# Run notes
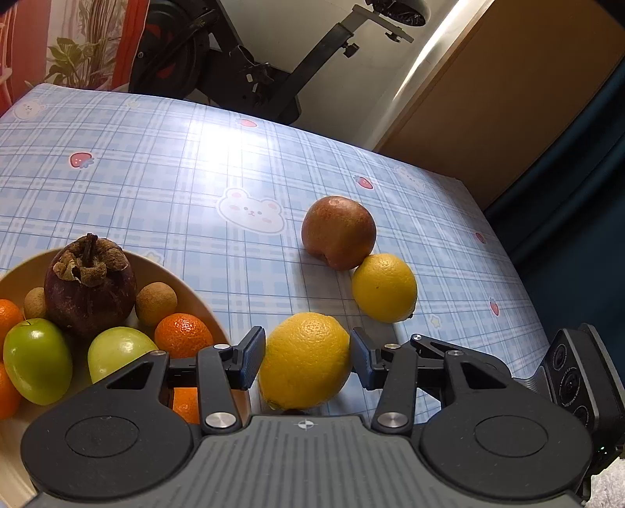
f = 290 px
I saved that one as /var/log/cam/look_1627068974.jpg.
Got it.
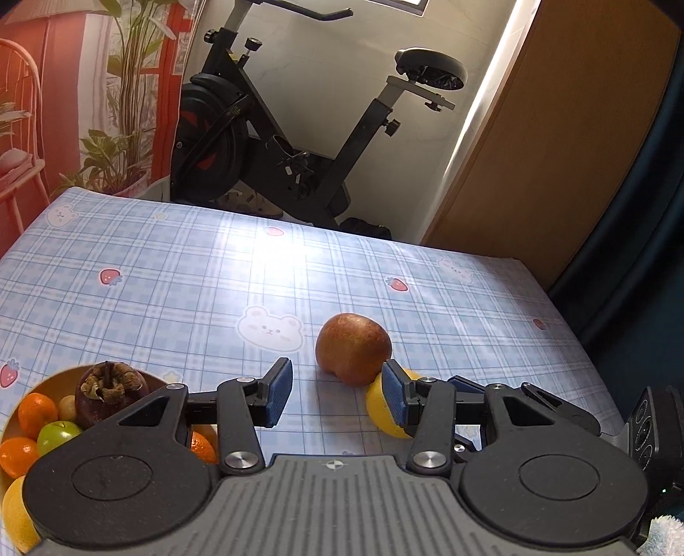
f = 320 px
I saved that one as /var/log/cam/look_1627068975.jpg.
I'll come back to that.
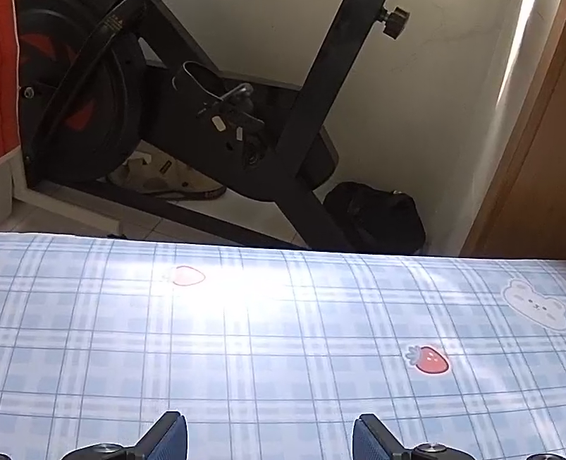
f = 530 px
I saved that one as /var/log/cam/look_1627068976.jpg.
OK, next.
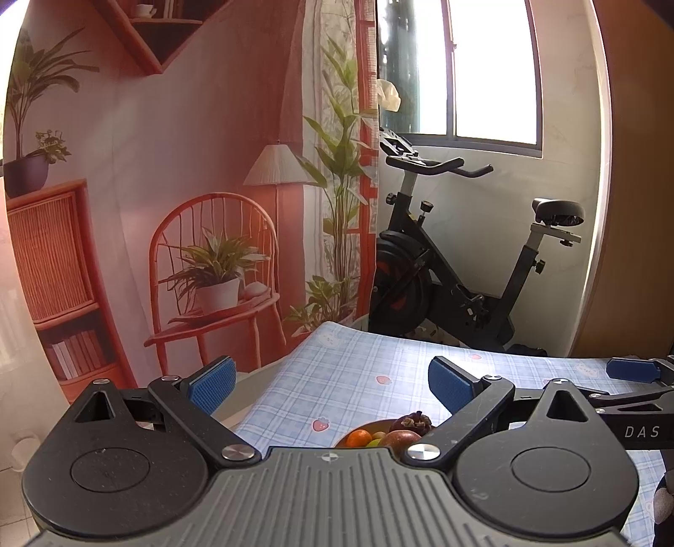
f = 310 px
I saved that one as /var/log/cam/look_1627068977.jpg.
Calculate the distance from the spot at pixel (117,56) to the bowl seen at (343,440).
94.4 centimetres.
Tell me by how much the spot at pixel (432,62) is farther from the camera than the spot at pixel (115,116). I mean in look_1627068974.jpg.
30.5 centimetres.
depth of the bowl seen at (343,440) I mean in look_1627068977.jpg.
38.4 centimetres.
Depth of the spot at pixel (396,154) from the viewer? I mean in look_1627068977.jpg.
118.2 centimetres.
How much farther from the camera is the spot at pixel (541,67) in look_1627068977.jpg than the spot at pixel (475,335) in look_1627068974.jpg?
60.0 centimetres.
